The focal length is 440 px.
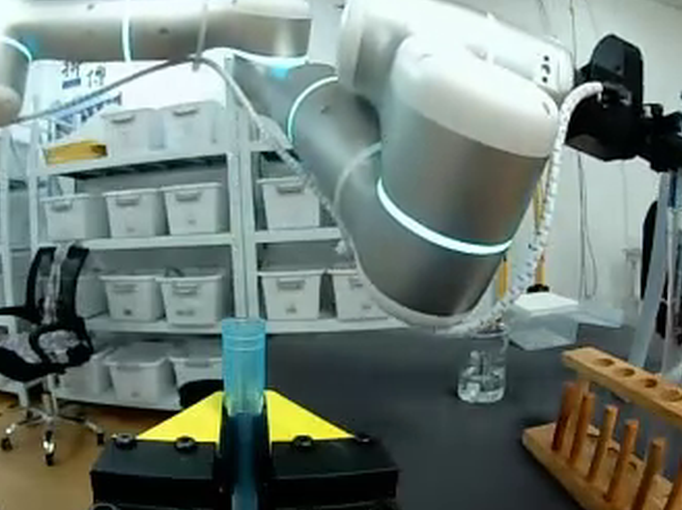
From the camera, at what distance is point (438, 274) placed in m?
0.27

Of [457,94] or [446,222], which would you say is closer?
[457,94]

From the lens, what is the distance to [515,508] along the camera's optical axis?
0.27 meters

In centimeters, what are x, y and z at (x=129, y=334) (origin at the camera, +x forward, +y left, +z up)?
(232.9, 122.5, -48.5)

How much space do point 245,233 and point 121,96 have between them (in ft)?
4.53

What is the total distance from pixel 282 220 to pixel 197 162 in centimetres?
61.4

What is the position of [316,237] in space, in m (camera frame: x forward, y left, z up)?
(1.962, 0.111, 0.079)

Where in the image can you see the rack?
(654, 461)

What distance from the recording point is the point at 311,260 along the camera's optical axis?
2348 millimetres

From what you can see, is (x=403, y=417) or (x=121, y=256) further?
(x=121, y=256)

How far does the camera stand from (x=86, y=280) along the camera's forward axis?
191.3cm

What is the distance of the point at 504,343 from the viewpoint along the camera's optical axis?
0.46 meters

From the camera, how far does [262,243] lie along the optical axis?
216.2 cm

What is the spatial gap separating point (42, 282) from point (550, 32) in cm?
343.2

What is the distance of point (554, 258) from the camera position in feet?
8.17

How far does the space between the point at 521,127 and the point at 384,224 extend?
0.11 metres

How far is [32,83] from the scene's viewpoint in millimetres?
2361

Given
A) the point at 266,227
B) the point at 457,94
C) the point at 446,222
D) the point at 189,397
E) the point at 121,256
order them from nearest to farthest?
the point at 457,94, the point at 446,222, the point at 189,397, the point at 266,227, the point at 121,256
